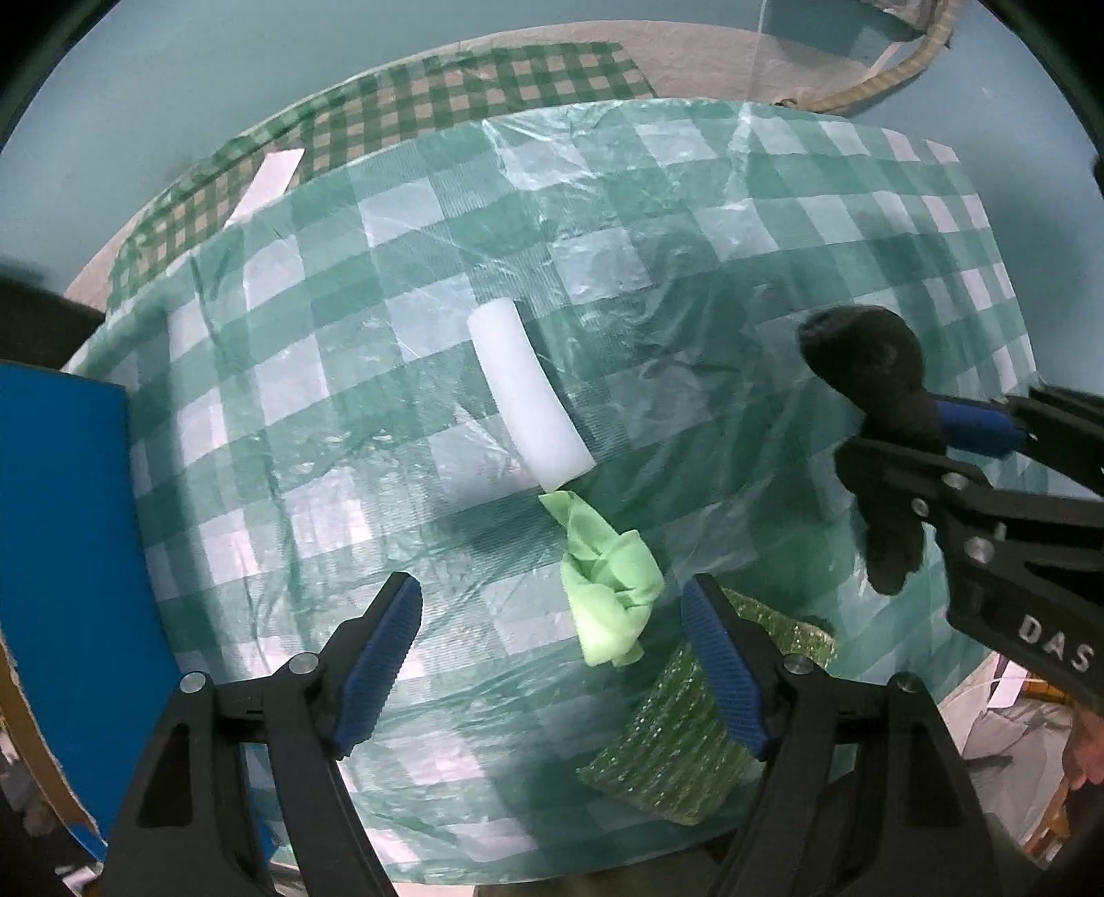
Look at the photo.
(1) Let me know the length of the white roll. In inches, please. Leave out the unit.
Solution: 3
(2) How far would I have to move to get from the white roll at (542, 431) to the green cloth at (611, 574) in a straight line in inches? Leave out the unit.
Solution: 2
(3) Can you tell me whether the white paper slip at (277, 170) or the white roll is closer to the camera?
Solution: white roll
